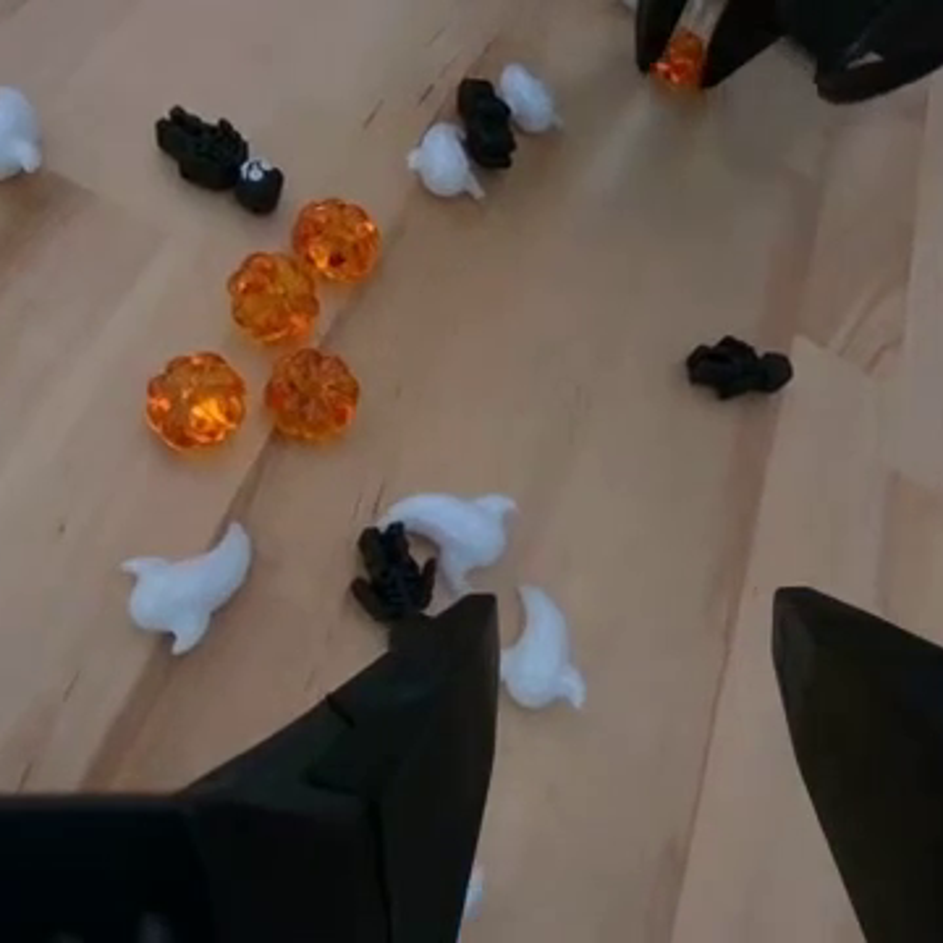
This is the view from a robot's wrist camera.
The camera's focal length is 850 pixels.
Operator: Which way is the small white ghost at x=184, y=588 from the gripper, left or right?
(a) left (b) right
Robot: (a) left
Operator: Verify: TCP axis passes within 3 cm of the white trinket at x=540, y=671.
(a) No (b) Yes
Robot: (a) No
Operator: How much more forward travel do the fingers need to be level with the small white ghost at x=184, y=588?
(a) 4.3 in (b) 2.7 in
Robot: (b) 2.7 in
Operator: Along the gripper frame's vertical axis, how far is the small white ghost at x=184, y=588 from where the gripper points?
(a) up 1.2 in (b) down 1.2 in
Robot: (b) down 1.2 in
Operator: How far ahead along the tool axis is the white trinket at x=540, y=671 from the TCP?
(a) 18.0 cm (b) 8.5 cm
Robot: (b) 8.5 cm
